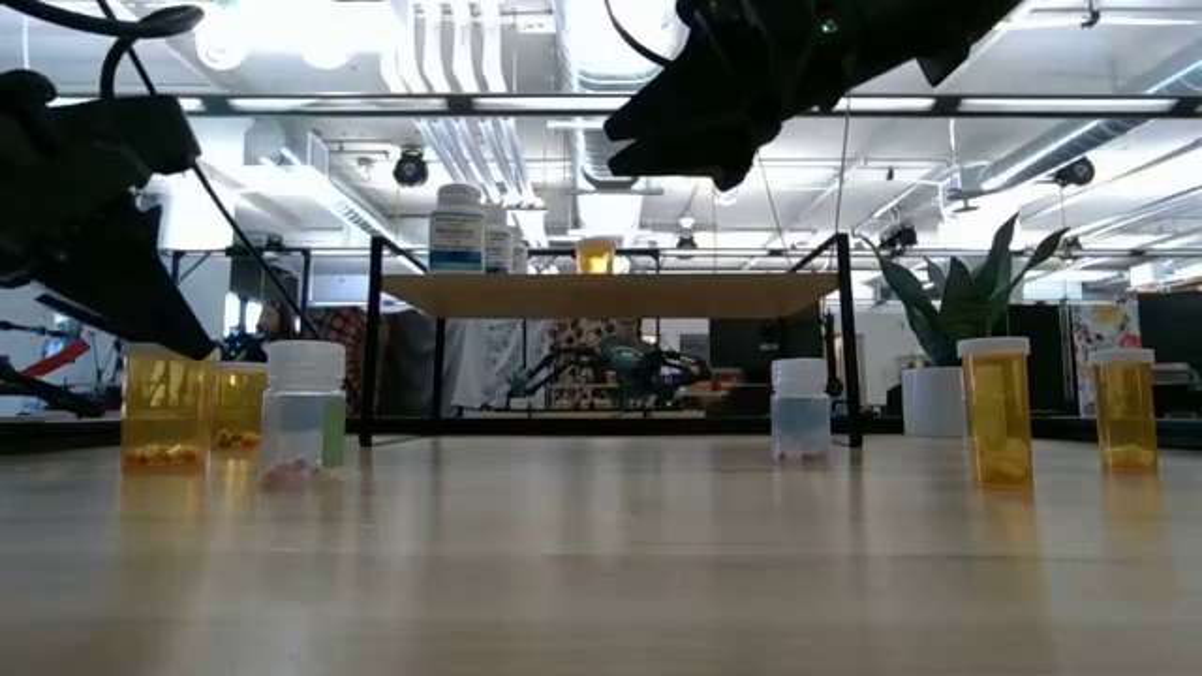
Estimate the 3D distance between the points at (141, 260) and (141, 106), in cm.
8.4
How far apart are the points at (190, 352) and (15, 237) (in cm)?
10.0
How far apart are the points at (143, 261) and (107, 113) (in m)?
0.079
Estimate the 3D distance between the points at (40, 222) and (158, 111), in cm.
11.4
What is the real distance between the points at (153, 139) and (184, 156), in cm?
3.3
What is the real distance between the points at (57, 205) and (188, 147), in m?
0.103
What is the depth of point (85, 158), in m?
0.245
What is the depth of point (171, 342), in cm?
31.3
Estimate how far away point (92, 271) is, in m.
0.287
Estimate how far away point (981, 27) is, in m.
0.391
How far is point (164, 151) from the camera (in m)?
0.329
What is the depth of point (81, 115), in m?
0.300
